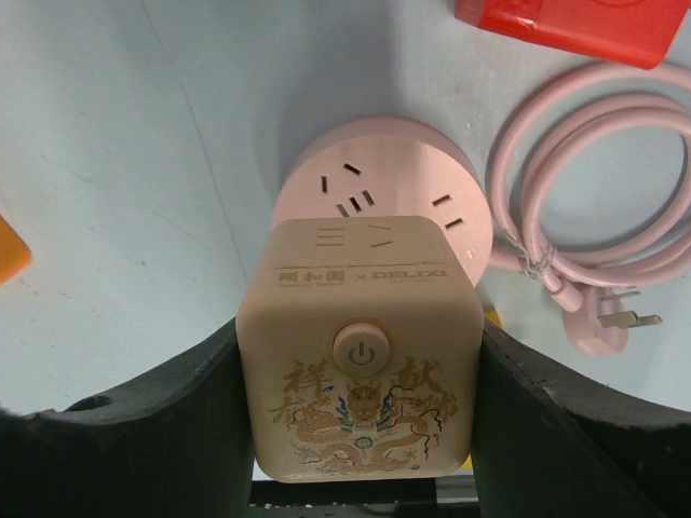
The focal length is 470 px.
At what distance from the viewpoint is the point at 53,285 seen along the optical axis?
0.879 feet

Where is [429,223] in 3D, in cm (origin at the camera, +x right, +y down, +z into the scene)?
(2.6, -1.1, 14.4)

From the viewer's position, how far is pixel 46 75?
209 mm

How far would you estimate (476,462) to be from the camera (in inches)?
4.65

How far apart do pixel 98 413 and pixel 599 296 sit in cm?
22.9

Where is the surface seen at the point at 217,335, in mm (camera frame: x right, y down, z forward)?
(-31, 19, 116)

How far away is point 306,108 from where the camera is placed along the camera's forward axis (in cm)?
21.0

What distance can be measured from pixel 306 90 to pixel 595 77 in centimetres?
12.3

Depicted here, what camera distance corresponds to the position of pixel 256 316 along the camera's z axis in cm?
10.1

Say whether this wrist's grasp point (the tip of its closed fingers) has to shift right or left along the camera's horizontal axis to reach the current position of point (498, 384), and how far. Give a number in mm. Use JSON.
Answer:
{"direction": "right", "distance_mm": 28}

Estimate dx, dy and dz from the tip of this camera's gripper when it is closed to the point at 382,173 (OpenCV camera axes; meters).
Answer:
(0.010, -0.053, 0.043)

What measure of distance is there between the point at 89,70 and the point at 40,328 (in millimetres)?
164

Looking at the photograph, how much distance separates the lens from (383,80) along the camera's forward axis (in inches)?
7.95

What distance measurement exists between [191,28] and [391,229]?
0.132m

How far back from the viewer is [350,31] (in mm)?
193

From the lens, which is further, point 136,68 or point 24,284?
point 24,284

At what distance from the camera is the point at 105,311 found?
0.276 metres

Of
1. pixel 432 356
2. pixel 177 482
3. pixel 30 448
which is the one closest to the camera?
pixel 30 448

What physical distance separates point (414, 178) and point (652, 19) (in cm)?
9.4

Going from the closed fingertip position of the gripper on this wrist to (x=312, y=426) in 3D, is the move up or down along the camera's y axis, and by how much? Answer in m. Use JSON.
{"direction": "down", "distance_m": 0.021}

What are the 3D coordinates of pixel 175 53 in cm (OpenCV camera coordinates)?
(-7.3, -8.8, 20.2)

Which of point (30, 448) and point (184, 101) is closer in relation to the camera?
point (30, 448)

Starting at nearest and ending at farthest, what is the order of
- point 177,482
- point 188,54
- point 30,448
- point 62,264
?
point 30,448
point 177,482
point 188,54
point 62,264

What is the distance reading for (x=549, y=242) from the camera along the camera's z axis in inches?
8.68

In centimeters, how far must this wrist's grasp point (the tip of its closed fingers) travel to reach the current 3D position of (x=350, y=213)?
6.6

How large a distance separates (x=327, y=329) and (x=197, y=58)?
0.510 feet

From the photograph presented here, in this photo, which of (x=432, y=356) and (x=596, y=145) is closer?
(x=432, y=356)
